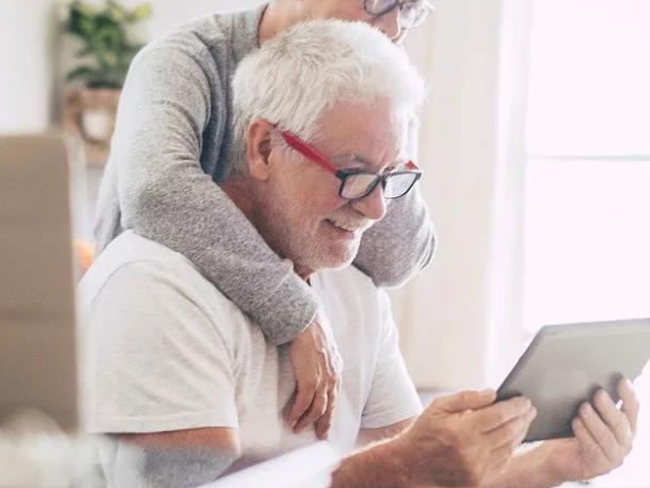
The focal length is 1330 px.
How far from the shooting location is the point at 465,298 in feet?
13.1

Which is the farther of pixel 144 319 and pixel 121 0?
pixel 121 0

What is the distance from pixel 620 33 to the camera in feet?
13.8

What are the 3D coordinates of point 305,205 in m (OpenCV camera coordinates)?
(-0.03, -0.05, 1.75)

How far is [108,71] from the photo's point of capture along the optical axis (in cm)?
415

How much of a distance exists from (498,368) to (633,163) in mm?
780

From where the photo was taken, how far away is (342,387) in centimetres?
191

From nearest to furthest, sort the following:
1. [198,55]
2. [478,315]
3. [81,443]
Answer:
[81,443] → [198,55] → [478,315]

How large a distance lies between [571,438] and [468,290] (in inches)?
84.3

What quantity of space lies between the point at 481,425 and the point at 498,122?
251 cm

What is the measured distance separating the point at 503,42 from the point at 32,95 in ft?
4.77

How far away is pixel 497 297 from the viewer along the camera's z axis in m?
4.11

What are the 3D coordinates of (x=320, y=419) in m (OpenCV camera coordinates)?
(-0.01, 0.23, 1.73)

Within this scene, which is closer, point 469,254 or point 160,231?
point 160,231

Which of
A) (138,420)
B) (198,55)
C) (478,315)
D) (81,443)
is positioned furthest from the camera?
(478,315)

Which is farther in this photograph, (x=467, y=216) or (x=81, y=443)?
(x=467, y=216)

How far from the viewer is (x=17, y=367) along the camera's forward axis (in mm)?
1263

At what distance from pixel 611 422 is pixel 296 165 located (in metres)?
0.55

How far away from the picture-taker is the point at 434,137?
401 centimetres

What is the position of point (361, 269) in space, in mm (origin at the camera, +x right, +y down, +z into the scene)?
(55, 39, 2018)

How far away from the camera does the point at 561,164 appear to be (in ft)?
13.9

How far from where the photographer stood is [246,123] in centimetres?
177

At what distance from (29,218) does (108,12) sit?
9.64 feet
